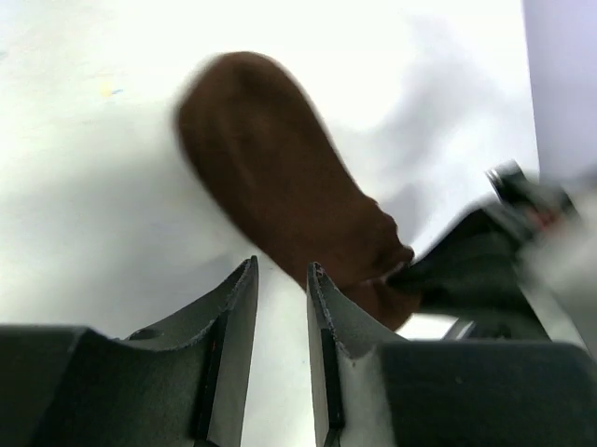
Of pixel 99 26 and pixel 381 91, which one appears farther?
pixel 381 91

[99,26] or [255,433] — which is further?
[255,433]

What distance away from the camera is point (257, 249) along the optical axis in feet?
0.638

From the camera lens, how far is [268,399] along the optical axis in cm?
20.2

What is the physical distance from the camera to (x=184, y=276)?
167 mm

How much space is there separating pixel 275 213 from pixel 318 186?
3.7 centimetres

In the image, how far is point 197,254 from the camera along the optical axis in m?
0.171

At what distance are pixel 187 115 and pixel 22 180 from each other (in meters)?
0.069

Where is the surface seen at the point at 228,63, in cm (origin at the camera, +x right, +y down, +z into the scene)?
(-3.3, -7.9, 17.6)

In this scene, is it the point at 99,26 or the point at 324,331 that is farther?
the point at 99,26

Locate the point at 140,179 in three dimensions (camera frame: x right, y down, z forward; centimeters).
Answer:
(-6.6, -2.0, 15.2)

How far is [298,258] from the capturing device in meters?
0.210

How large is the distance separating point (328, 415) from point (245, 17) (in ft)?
0.619

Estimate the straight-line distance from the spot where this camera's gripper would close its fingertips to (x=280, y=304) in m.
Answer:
0.063

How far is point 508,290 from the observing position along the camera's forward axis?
164 millimetres

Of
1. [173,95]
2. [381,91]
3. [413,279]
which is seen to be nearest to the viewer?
[173,95]

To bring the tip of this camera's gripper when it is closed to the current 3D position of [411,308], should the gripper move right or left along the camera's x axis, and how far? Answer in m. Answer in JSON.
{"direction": "right", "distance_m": 0.078}

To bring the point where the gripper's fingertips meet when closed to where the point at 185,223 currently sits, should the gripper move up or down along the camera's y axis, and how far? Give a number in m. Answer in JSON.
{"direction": "up", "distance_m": 0.019}

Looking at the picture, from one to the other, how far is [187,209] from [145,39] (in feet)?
0.243

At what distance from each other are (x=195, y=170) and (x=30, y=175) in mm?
63

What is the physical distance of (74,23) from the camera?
13.5 centimetres

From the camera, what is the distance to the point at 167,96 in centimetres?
15.9

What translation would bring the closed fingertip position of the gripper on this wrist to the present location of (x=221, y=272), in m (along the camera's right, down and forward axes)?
(-0.031, 0.005, 0.031)

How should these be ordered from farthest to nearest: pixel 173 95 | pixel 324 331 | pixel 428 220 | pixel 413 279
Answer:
1. pixel 428 220
2. pixel 413 279
3. pixel 173 95
4. pixel 324 331

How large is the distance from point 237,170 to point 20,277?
0.096m

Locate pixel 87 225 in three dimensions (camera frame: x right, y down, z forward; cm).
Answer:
(-8.0, 0.0, 13.9)

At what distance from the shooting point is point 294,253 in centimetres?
20.7
